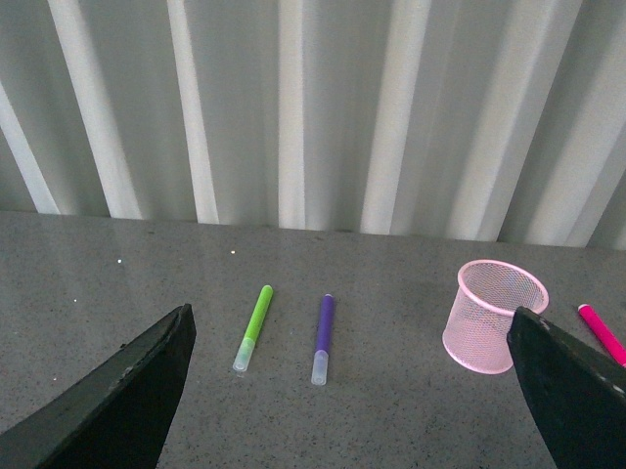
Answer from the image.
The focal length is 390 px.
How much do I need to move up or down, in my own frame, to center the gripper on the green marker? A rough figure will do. That's 10 in down, gripper frame.
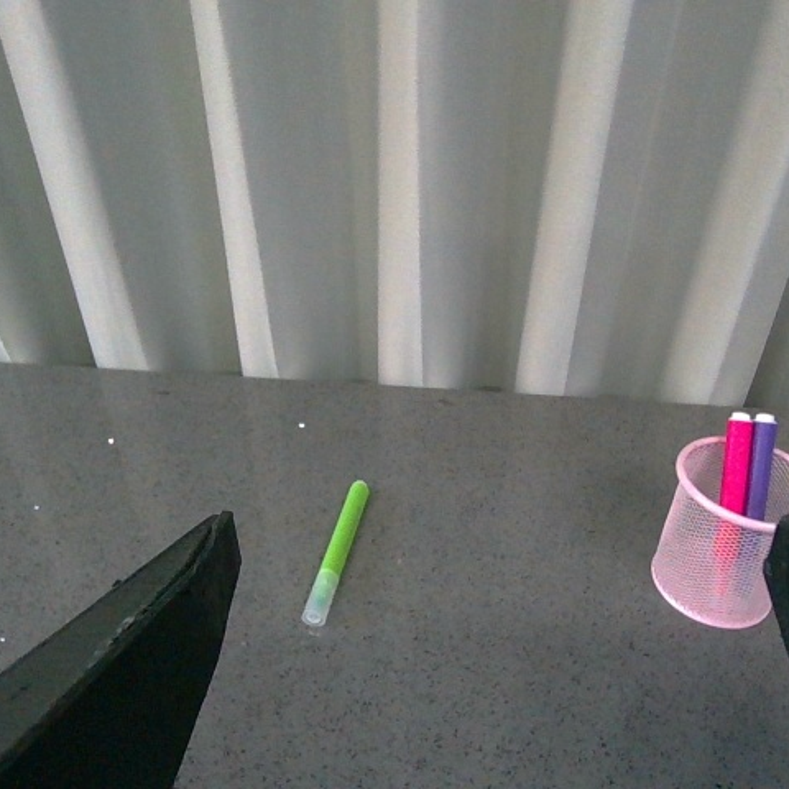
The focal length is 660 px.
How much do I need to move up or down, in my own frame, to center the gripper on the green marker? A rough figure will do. That's 10 in down, gripper frame.
